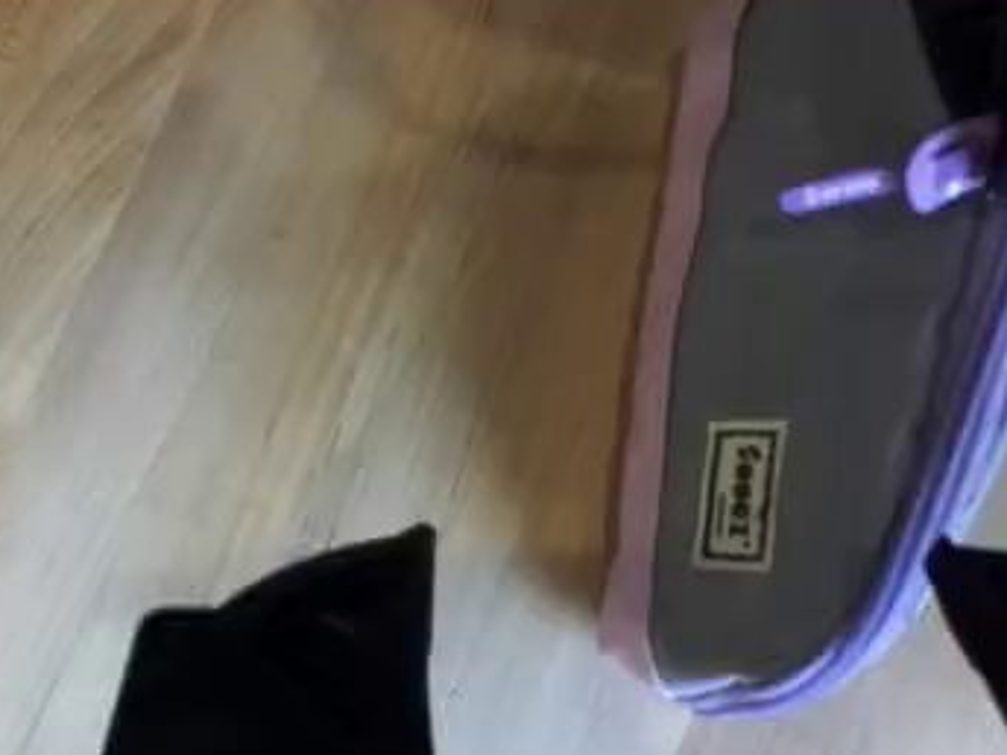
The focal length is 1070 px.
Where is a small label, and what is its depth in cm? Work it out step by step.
Position in the image: (745, 443)
Endpoints: (731, 570), (748, 421)
Apparent size = sqrt((748 - 731)**2 + (570 - 421)**2) = 150 px
True size ~ 3.9 cm
Depth = focal length * true size / apparent size = 1070 * 3.9 / 150 = 27.8 cm
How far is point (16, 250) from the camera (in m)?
0.34
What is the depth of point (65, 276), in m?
0.34
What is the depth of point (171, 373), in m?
0.34
